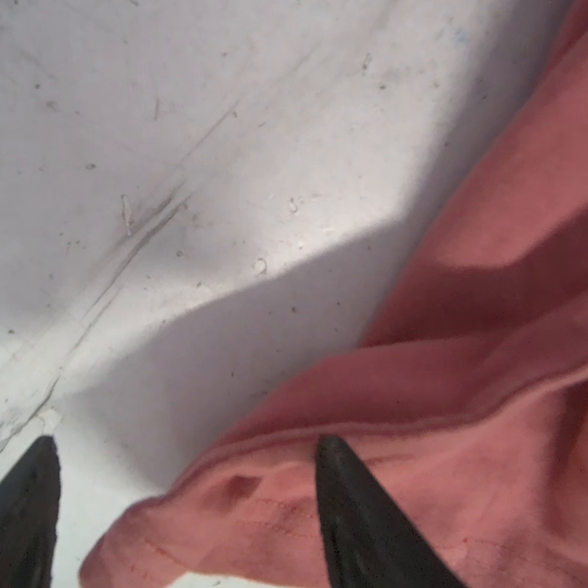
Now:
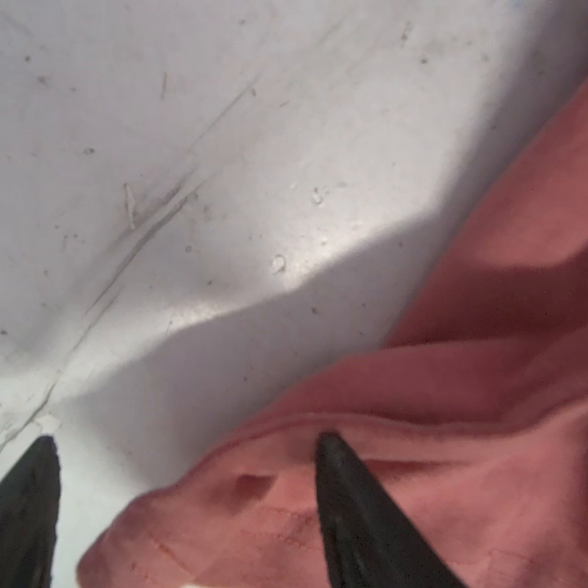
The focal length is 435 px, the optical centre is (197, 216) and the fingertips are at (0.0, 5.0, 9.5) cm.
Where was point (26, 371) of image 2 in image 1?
[31, 367]
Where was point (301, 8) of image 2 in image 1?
[275, 42]
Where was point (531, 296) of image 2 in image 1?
[486, 295]
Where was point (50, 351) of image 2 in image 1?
[54, 349]
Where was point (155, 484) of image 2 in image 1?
[151, 483]
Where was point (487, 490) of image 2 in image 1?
[458, 477]
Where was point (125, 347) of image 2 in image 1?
[122, 345]
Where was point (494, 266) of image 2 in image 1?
[452, 268]
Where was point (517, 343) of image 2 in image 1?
[476, 339]
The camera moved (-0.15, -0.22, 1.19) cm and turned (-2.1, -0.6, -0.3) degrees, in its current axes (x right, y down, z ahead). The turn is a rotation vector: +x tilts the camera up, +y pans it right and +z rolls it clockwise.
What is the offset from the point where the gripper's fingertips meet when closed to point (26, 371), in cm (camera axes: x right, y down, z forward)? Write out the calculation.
In image 1: (31, 367)
Lens distortion: small
Corrected for the turn = (31, 367) rotated by (2.1, 0.6, 0.3) degrees = (37, 348)
Parallax in y = 348 − 371 = -23 px
Pixels from centre = 348 − 216 = 132 px
Depth = (focal length × move down − pixels from centre × move ahead) / parallax = (435 × (-0.22) − 132 × 1.19) / (-23) = (-95.7 − 157.08) / (-23) = -252.78 / (-23) = 11.0 cm
Right of the camera ≈ -4.3 cm
Down from the camera ≈ 3.7 cm
From the fingertips = (right, down, depth) − fingertips = (-4.3, 3.7, 11.0) − (0.0, 5.0, 9.5) = (-4.3, -1.3, 1.5) cm
Between the fingers? no
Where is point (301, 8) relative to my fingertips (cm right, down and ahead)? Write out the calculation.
In image 1: (275, 42)
Lens distortion: small
Corrected for the turn = (275, 42) rotated by (2.1, 0.6, 0.3) degrees = (282, 23)
Parallax in x = 282 − 301 = -19 px
Pixels from centre = 282 − 197 = 85 px
Depth = (focal length × move right − pixels from centre × move ahead) / parallax = (435 × (-0.15) − 85 × 1.19) / (-19) = (-65.25 − 101.15) / (-19) = -166.4 / (-19) = 8.8 cm
Right of the camera ≈ 2.1 cm
Down from the camera ≈ -3.9 cm
From the fingertips = (right, down, depth) − fingertips = (2.1, -3.9, 8.8) − (0.0, 5.0, 9.5) = (2.1, -8.9, -0.7) cm
Between the fingers? no
